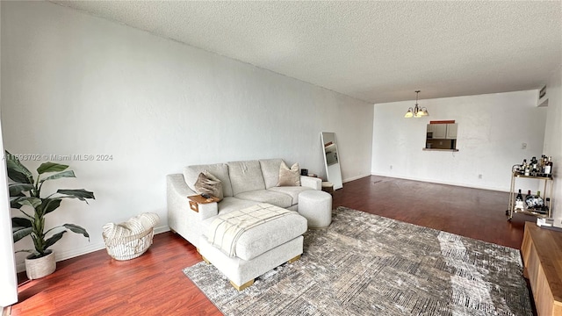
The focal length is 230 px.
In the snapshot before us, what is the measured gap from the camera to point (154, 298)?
1.85 m

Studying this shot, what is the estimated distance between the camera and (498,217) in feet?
13.0

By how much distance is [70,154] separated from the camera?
2.40 metres

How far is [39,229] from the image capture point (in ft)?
6.78

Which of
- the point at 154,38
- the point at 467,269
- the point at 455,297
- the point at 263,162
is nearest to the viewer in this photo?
the point at 455,297

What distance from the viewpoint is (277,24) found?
8.32 feet

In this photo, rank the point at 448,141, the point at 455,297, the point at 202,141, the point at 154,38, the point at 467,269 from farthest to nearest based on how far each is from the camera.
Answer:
the point at 448,141
the point at 202,141
the point at 154,38
the point at 467,269
the point at 455,297

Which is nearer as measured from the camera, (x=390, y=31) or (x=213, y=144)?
(x=390, y=31)

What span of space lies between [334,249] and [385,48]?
2.73 m

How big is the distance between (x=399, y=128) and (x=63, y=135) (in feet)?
26.4

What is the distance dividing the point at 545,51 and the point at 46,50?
5925 mm

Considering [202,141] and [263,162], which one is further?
[263,162]

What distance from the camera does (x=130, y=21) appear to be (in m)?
2.59

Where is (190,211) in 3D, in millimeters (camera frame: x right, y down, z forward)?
(-1035, 615, 2604)

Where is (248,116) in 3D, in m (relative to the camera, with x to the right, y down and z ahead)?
(-0.58, -0.73, 4.02)

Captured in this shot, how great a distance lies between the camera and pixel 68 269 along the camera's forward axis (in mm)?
2217

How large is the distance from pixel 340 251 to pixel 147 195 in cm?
248

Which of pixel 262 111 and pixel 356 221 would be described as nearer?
pixel 356 221

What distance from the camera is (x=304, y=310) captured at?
1.74m

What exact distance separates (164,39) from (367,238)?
12.1 feet

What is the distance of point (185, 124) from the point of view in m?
3.23

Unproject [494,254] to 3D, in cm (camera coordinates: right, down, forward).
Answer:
(244, 111, 261)

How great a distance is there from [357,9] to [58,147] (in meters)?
3.29
